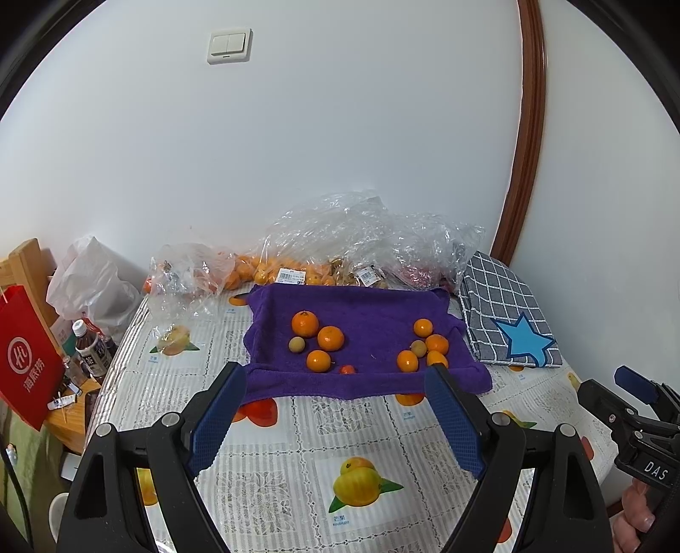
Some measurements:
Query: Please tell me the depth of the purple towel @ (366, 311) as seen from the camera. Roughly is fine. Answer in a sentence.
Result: The purple towel @ (366, 311) sits about 491 mm away.
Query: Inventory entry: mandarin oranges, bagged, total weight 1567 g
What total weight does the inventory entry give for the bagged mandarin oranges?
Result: 1567 g
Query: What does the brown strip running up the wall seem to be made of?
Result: Wood, by the look of it
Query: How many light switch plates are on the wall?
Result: There is one switch plate on the wall.
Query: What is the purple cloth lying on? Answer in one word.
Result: Table
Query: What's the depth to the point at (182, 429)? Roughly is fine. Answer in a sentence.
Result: It's 66 mm away.
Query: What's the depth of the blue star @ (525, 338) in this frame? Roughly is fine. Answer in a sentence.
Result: I'd say 433 mm.
